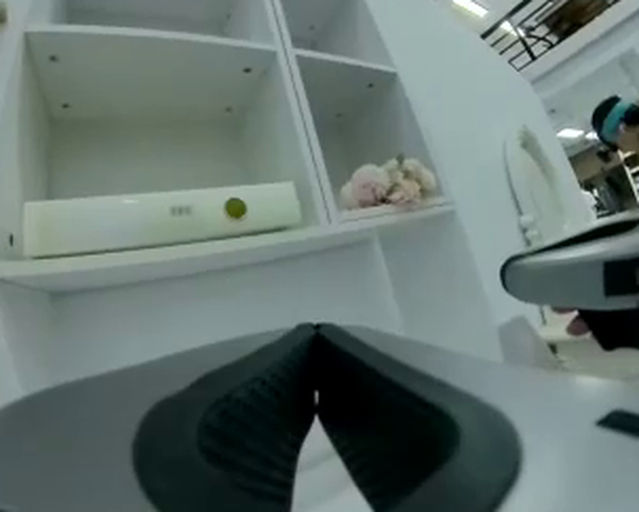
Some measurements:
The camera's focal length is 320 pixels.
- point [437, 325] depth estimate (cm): 68.4
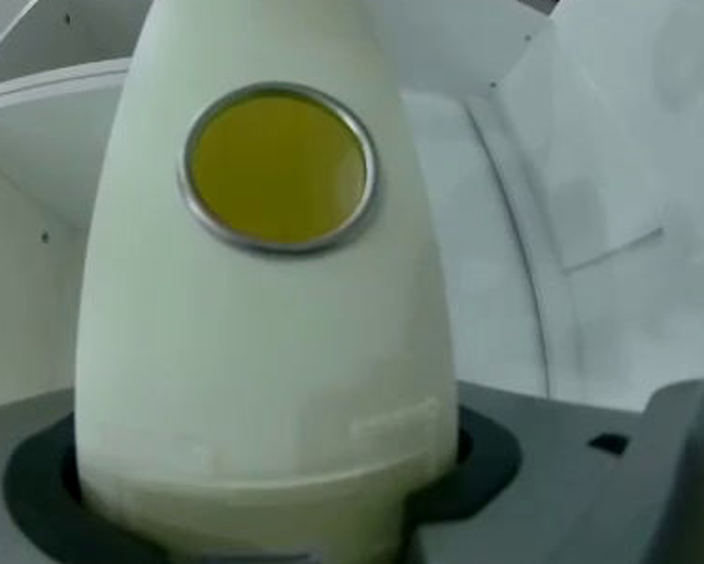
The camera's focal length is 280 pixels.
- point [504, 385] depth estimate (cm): 44.4
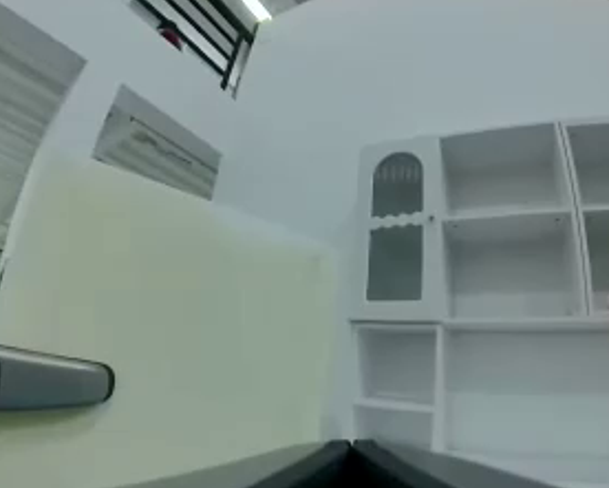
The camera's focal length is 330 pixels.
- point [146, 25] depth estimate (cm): 172.6
